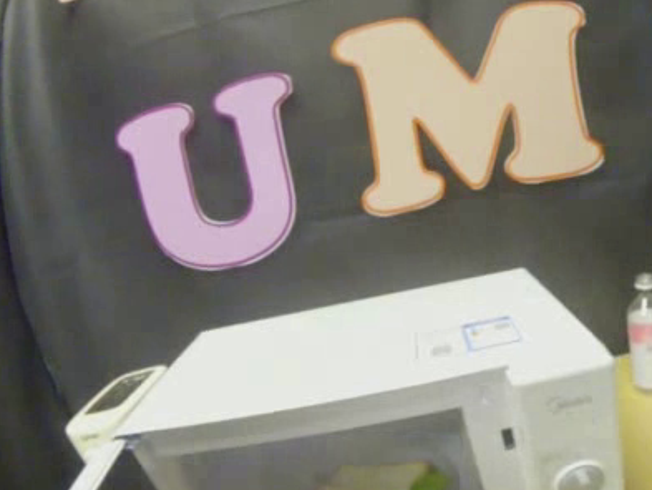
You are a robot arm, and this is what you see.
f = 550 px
How far apart, point to point, are the surface at column 588, row 321 and the surface at column 583, row 57, in millimeters?
469 millimeters.
From where this photo was taken, how far away is the surface at column 520, row 208, in millimeters?
733 millimeters.
Looking at this photo, what's the depth of the surface at column 588, row 321, in millimeters?
754 millimeters.
What depth would a depth sensor at the camera report for the surface at column 518, row 406, in millimeters?
342 millimeters.
Distance, the surface at column 427, row 200 to the surface at column 156, row 201, in millimeters?
435 millimeters.
How much distance separates the camera from the surface at column 556, row 210, in millimeters?
724 millimeters.
Report the depth value at the surface at column 583, row 57. Report lengths in millimeters.
663 millimeters.
